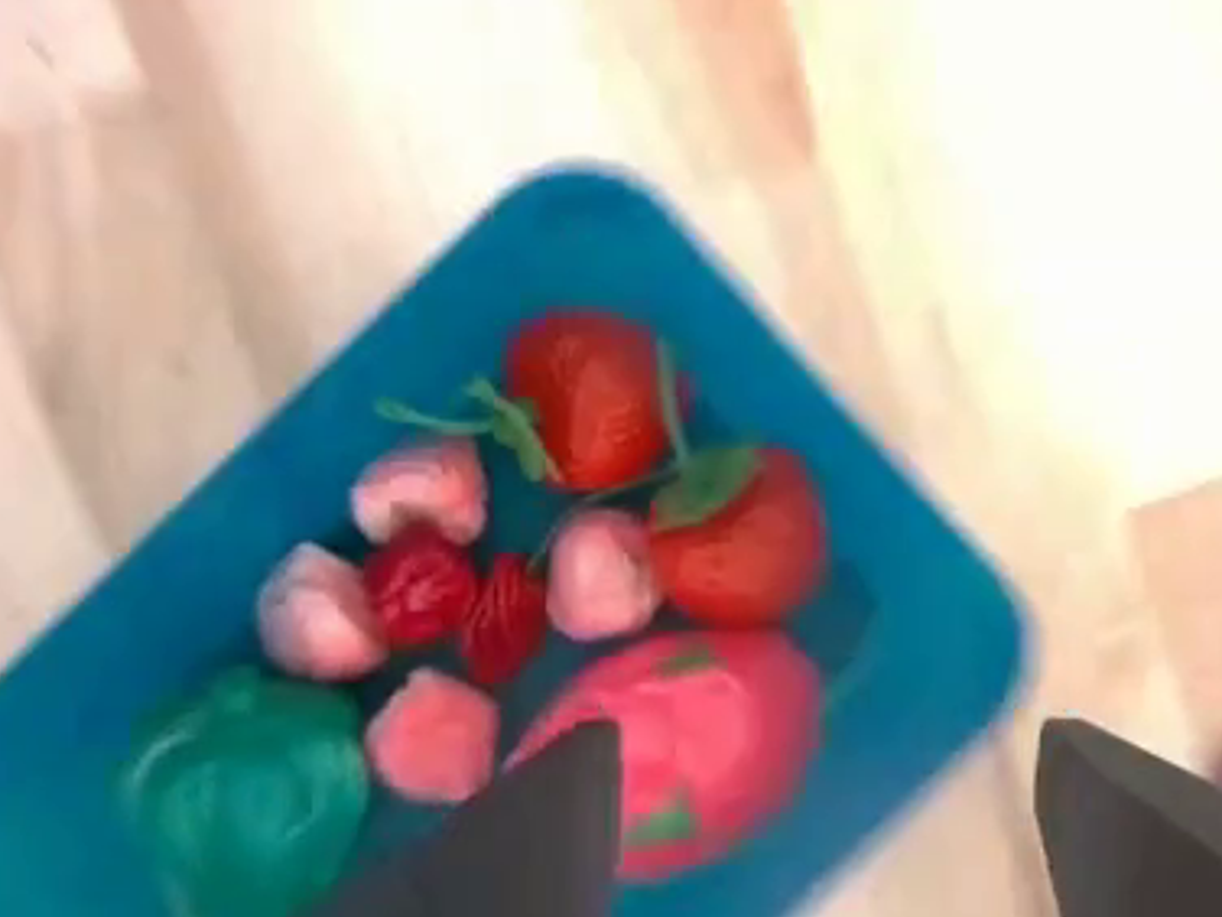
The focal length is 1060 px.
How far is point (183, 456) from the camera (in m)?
0.227
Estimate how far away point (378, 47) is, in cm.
22.5
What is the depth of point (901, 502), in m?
0.210
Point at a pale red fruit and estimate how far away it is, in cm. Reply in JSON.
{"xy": [316, 625], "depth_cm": 20.4}
